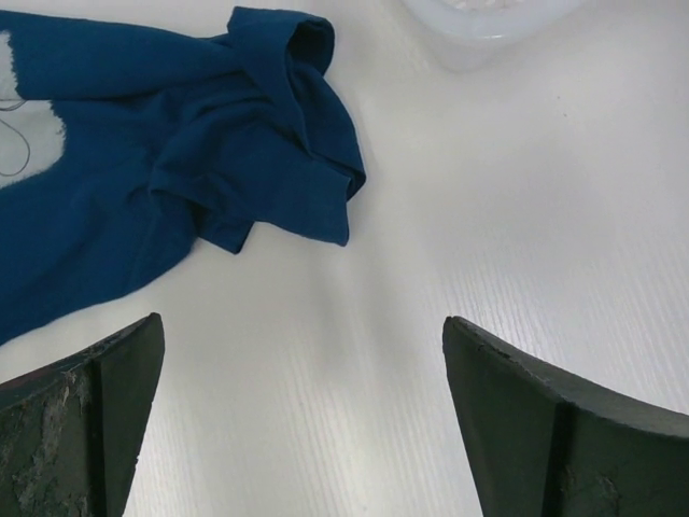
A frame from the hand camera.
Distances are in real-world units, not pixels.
**Question:** how far apart the spot at pixel (54,126) and the spot at pixel (606,177)
**Answer:** 38.0 centimetres

**Question:** Looking at this photo, what's the depth of the bunched sleeve seen at (299,162)?
**Answer:** 30.6 centimetres

**Question:** Say the depth of the spot at pixel (194,273).
**Answer:** 30.7 centimetres

**Question:** How much distance separates the camera from the spot at pixel (54,126)?
**Answer:** 33.4 centimetres

**Question:** Find the depth of the spot at pixel (267,153).
**Answer:** 30.9 centimetres

